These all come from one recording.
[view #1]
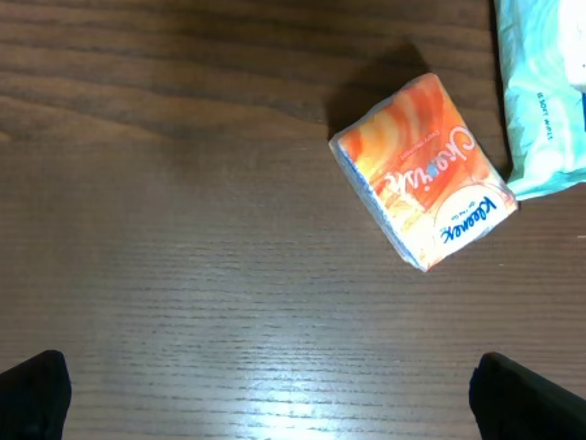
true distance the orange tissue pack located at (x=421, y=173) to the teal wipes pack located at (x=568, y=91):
2.8 in.
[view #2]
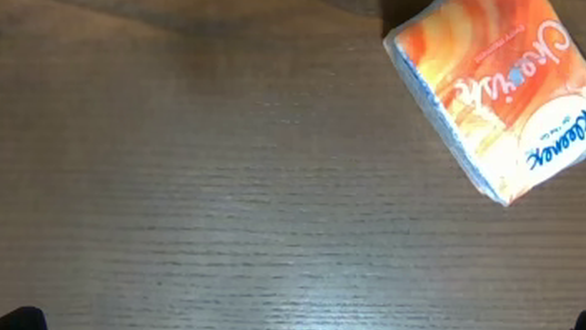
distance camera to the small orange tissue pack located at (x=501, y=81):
7.0 in.
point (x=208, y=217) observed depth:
8.6 in.
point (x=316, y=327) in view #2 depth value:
8.9 in.
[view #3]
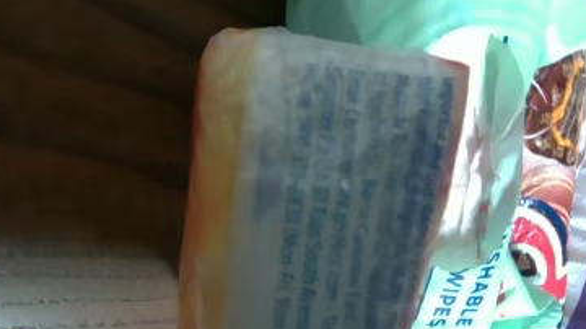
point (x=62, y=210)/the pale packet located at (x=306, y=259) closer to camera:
The pale packet located at (x=306, y=259).
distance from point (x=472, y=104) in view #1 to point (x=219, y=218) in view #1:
5.4 in.
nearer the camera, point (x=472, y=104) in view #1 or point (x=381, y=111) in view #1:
Point (x=381, y=111) in view #1.
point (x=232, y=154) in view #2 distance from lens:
8.4 in.
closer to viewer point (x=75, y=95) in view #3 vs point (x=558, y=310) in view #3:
Point (x=75, y=95) in view #3.
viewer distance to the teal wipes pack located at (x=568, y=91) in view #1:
7.3 in.
